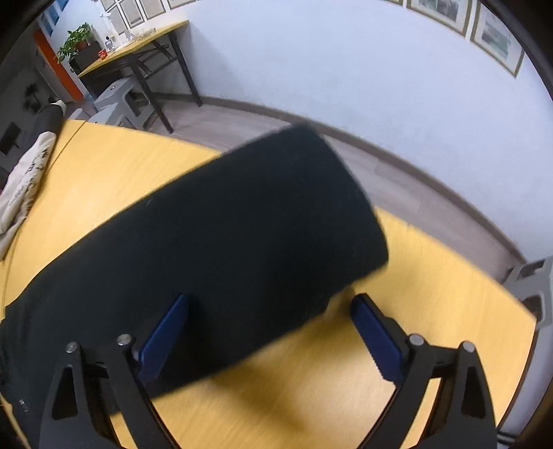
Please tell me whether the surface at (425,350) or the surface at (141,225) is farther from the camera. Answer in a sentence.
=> Of the surface at (425,350) and the surface at (141,225), the one with the larger depth is the surface at (141,225).
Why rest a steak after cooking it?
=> Resting lets the juices settle back through the meat, so less runs out when it is cut.
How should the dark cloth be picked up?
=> Pinch a raised fold or edge of the cloth gently between the fingers and lift it slowly.
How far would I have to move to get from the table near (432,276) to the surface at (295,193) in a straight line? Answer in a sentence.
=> Going straight from the table near (432,276) to the surface at (295,193) covers 0.115 m.
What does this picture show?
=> A dark, folded piece of cloth lies on a yellowish wooden table beneath an open gripper, with another table, stools and framed pictures on a white wall in the background.
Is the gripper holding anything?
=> The gripper's jaws are open and don't appear to be gripping anything, though the left one is right over or against the dark cloth.
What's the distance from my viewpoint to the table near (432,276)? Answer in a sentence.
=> The camera depth at the table near (432,276) is 0.114 m.
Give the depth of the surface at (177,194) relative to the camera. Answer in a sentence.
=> Along the camera's viewing axis, the surface at (177,194) is 0.146 m out.
